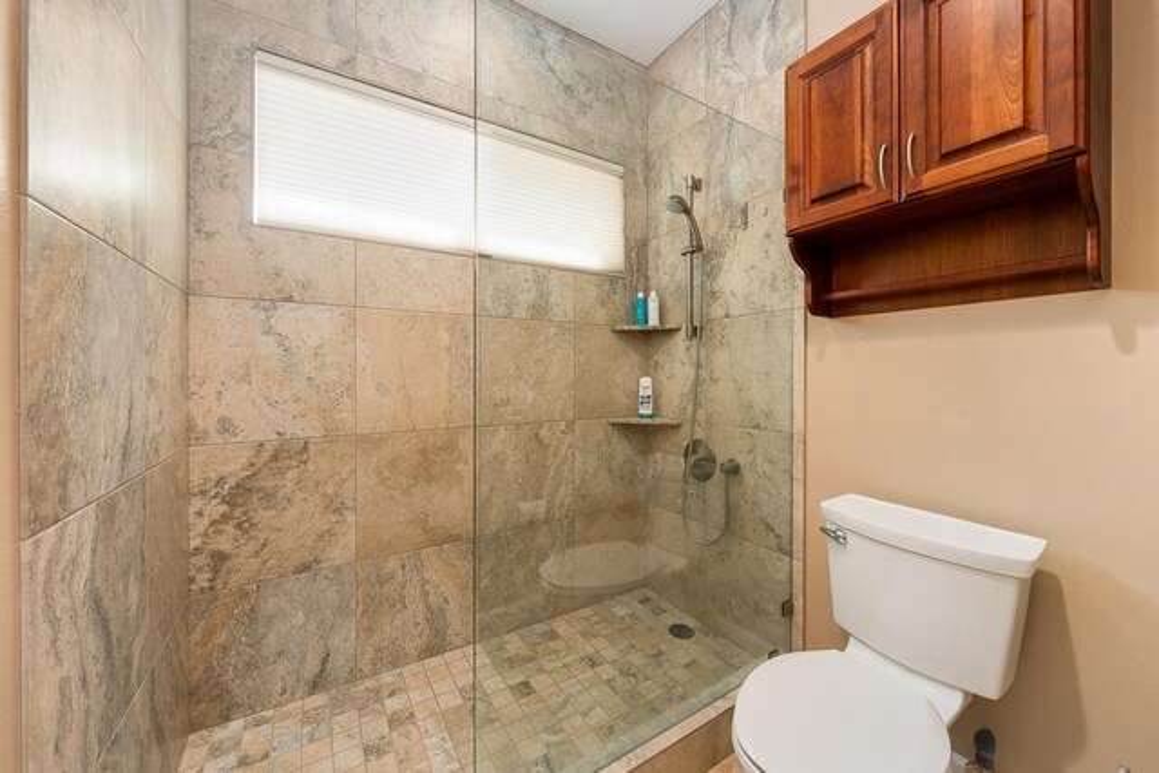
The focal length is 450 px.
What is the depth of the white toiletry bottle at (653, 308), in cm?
167.6
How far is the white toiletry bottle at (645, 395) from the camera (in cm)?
166.8
